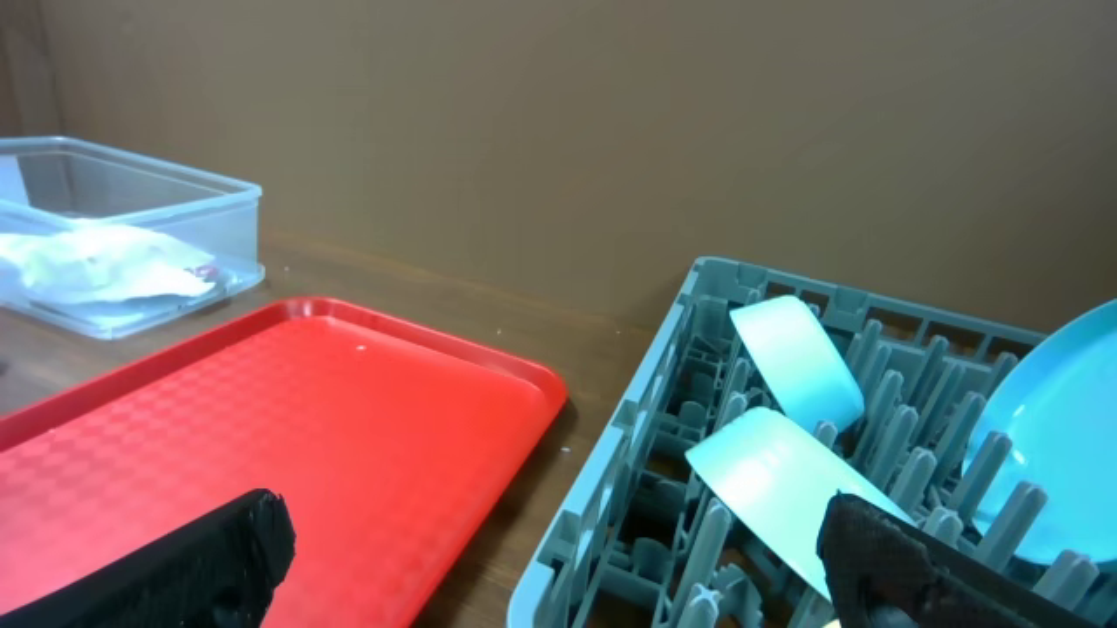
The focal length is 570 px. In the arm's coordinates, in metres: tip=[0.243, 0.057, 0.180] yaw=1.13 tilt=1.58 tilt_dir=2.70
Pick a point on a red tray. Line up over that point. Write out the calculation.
Red tray: at (327, 403)
Spot straight below the gripper: below the picture
Offset right in the picture ≈ -0.146 m
Offset up in the picture ≈ 0.291 m
Picture right, in the arm's axes = (cos(yaw), sin(yaw)) = (cos(1.13), sin(1.13)) = (0.427, 0.904)
Picture up, in the arm's axes = (-sin(yaw), cos(yaw)) = (-0.904, 0.427)
Move = offset right * picture right + offset up * picture up = -0.146 * (0.427, 0.904) + 0.291 * (-0.904, 0.427) = (-0.325, -0.008) m
Goal = tip + move = (0.243, 0.057) + (-0.325, -0.008) = (-0.082, 0.049) m
Distance to move = sqrt((-0.325)^2 + (-0.008)^2) = 0.325 m
Lined up to begin with (within 0.02 m)? 0.325 >= 0.02, so no
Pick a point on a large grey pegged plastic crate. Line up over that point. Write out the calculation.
Large grey pegged plastic crate: at (646, 548)
Spot straight below the gripper: below the picture
Offset right in the picture ≈ 0.076 m
Offset up in the picture ≈ 0.160 m
Picture right, in the arm's axes = (cos(yaw), sin(yaw)) = (cos(1.13), sin(1.13)) = (0.427, 0.904)
Picture up, in the arm's axes = (-sin(yaw), cos(yaw)) = (-0.904, 0.427)
Move = offset right * picture right + offset up * picture up = 0.076 * (0.427, 0.904) + 0.160 * (-0.904, 0.427) = (-0.112, 0.137) m
Goal = tip + move = (0.243, 0.057) + (-0.112, 0.137) = (0.131, 0.194) m
Distance to move = sqrt((-0.112)^2 + 0.137^2) = 0.177 m
Lined up to begin with (within 0.02 m)? 0.177 >= 0.02, so no
